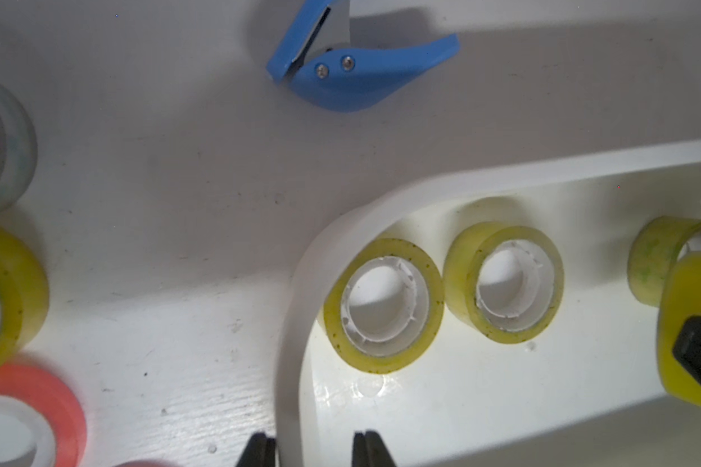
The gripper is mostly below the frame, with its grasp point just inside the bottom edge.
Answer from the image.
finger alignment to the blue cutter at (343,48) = Right by 0.3 inches / up by 3.3 inches.
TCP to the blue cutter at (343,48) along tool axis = 2.9 inches.
